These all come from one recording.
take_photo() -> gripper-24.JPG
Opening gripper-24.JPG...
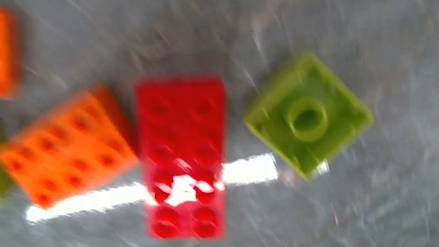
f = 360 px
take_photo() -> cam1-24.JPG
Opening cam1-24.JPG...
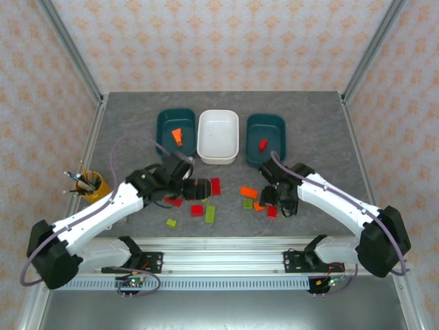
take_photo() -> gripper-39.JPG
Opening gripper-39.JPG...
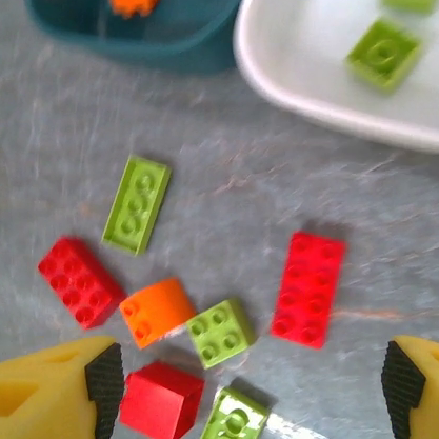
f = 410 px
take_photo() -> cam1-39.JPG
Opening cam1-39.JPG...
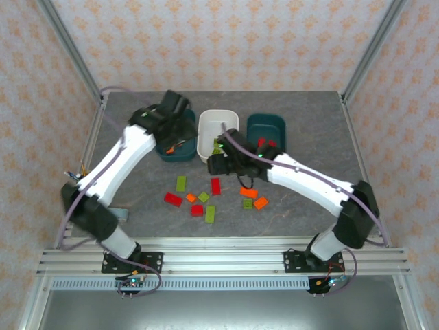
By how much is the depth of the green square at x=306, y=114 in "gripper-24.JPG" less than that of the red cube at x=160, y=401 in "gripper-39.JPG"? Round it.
12 centimeters.
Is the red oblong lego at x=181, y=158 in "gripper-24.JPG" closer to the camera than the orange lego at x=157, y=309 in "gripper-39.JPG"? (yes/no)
Yes.
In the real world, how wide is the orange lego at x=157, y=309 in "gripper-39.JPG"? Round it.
4 centimeters.
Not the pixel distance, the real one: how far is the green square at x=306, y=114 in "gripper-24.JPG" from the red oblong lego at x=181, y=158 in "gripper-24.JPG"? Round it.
5 centimeters.
